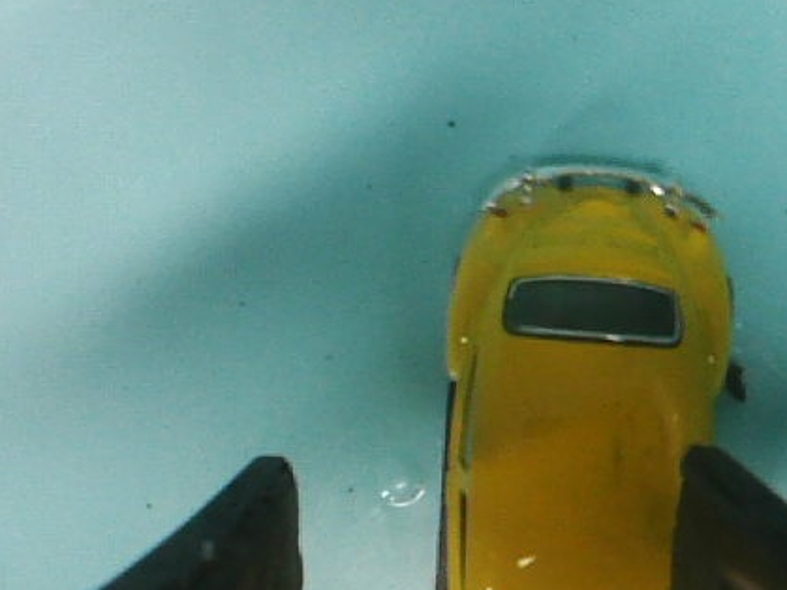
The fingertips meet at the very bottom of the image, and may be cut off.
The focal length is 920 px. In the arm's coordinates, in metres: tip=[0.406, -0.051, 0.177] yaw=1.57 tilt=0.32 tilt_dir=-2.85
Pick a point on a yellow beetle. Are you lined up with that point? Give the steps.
Yellow beetle: at (592, 299)
Going straight down, the gripper lands at: (481, 533)
Offset right in the picture ~ 0.015 m
Offset up in the picture ~ 0.032 m
Picture right, in the arm's axes = (cos(yaw), sin(yaw)) = (cos(1.57), sin(1.57)) = (0.001, 1.000)
Picture up, in the arm's axes = (-sin(yaw), cos(yaw)) = (-1.000, 0.001)
Move = offset right * picture right + offset up * picture up = 0.015 * (0.001, 1.000) + 0.032 * (-1.000, 0.001) = (-0.032, 0.015) m
Goal = tip + move = (0.406, -0.051) + (-0.032, 0.015) = (0.374, -0.036) m
Length of the move = sqrt((-0.032)**2 + 0.015**2) = 0.035 m
Lined up (within 0.02 m)? 0.035 >= 0.02, so no
